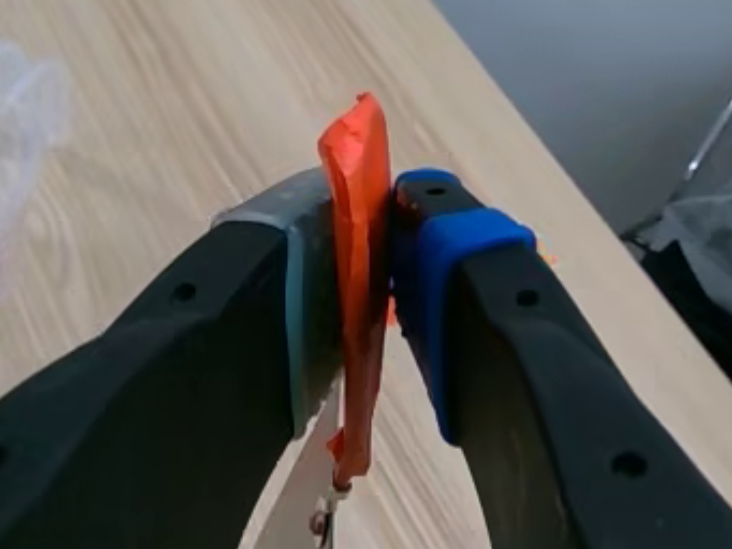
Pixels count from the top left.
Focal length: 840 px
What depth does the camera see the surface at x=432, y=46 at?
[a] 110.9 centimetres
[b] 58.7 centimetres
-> b
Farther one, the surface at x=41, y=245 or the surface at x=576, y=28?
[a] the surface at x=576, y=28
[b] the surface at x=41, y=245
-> a
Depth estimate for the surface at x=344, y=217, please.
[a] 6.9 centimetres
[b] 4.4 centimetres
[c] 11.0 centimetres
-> c
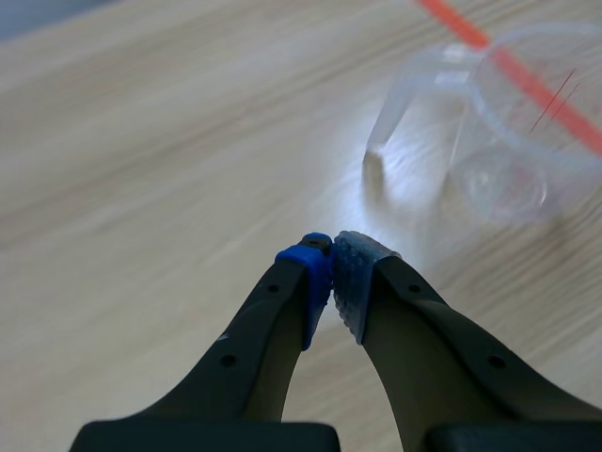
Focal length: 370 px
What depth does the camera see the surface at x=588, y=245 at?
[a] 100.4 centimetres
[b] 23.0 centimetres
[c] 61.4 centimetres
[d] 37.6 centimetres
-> b
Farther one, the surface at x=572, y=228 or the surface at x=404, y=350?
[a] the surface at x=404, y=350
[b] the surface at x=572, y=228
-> b
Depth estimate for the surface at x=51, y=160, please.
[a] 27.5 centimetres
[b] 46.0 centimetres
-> a
